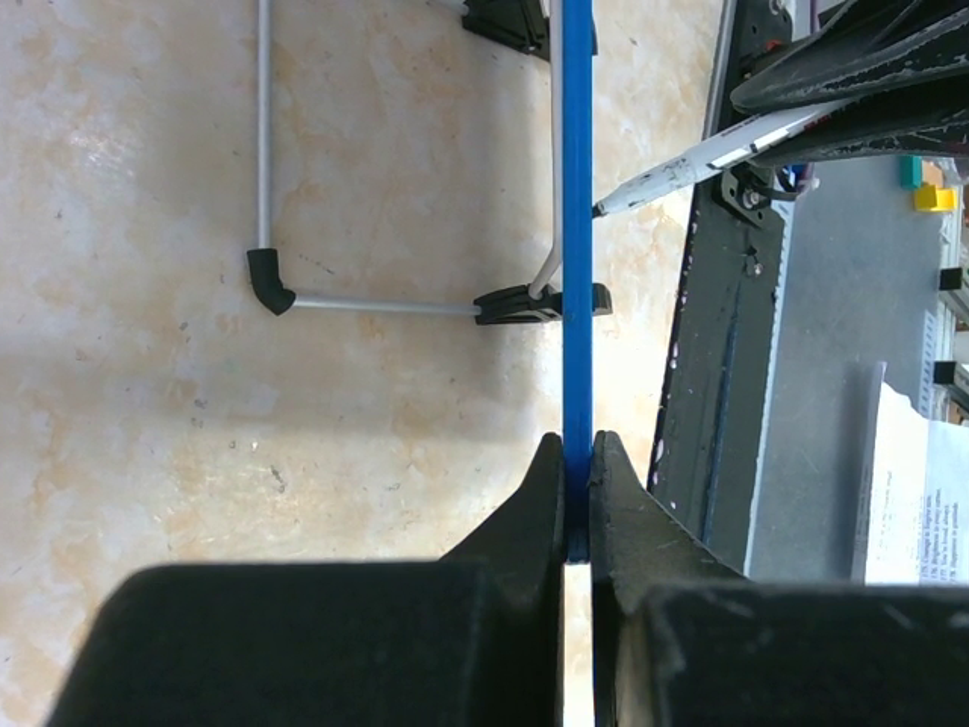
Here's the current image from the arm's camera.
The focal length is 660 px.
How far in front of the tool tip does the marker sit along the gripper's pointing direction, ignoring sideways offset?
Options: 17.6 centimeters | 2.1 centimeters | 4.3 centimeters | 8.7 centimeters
8.7 centimeters
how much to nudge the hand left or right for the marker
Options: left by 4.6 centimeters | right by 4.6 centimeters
right by 4.6 centimeters
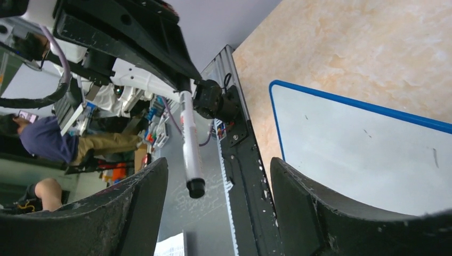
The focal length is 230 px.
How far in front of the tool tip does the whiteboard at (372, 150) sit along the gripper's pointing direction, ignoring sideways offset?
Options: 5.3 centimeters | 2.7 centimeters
5.3 centimeters
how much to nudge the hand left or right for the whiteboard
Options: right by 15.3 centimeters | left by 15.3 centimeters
right by 15.3 centimeters
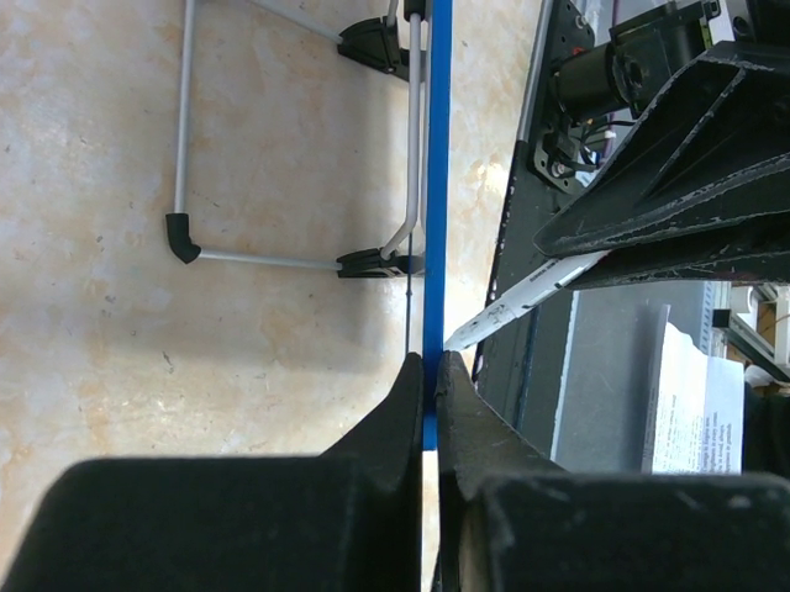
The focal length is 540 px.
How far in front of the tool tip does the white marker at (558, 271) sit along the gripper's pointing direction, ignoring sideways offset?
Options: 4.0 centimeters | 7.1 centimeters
4.0 centimeters
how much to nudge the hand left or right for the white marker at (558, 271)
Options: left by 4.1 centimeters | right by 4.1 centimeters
right by 4.1 centimeters
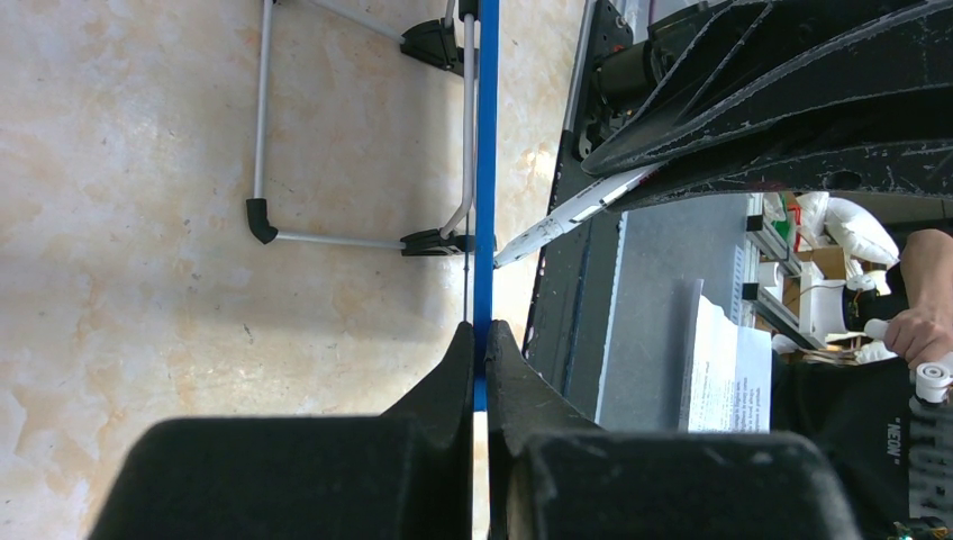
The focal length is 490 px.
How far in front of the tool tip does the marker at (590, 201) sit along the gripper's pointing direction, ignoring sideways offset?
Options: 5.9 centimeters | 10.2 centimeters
5.9 centimeters
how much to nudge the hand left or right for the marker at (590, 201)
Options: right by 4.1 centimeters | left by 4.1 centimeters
right by 4.1 centimeters
